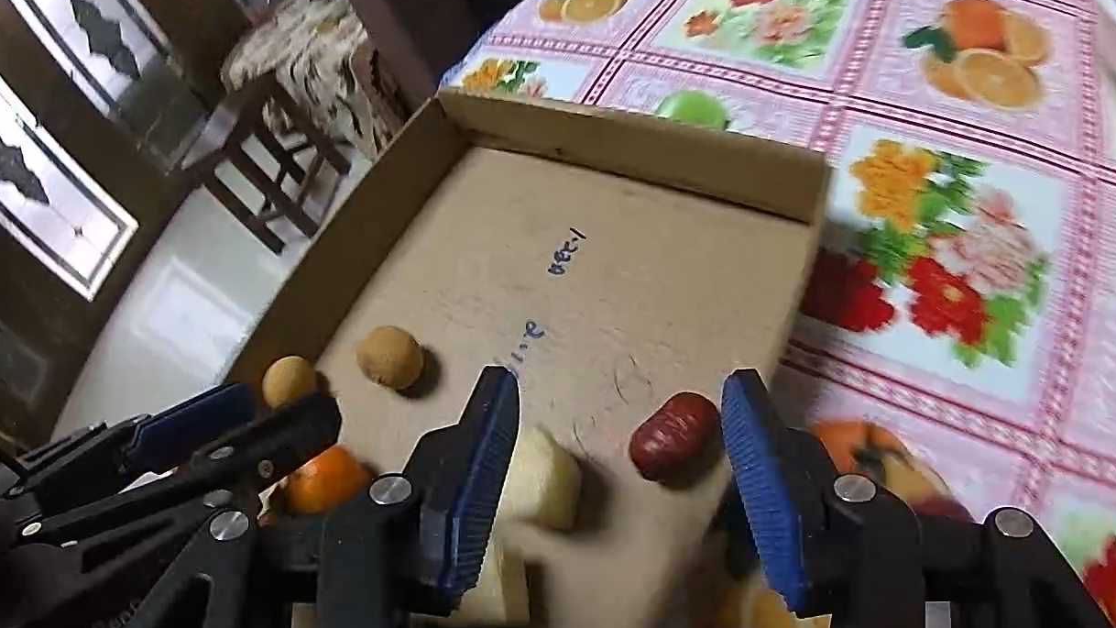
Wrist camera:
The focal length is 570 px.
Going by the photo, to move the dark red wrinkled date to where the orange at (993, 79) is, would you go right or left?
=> right
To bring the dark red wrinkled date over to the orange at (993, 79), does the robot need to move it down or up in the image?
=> up
